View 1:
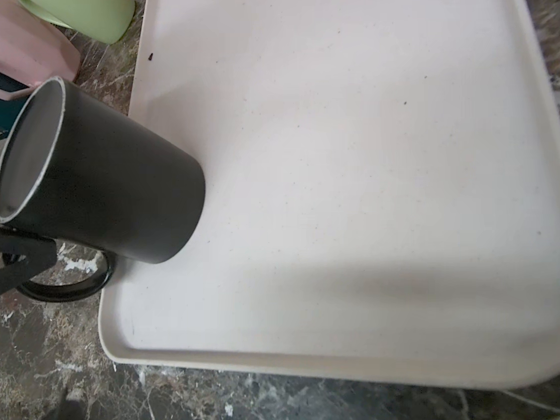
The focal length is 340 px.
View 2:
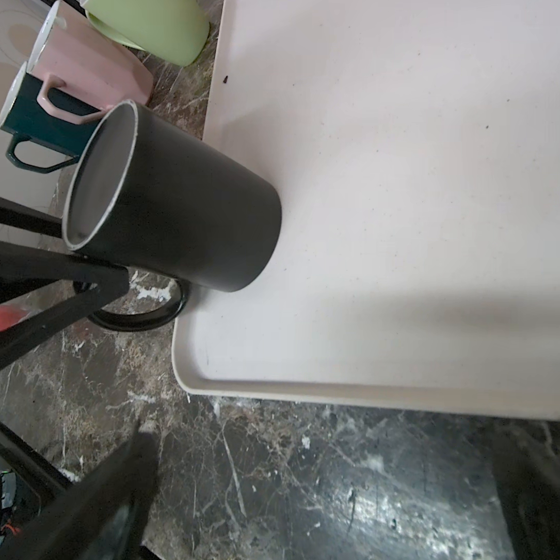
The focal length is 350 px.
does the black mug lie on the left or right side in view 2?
left
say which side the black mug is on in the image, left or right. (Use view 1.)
left
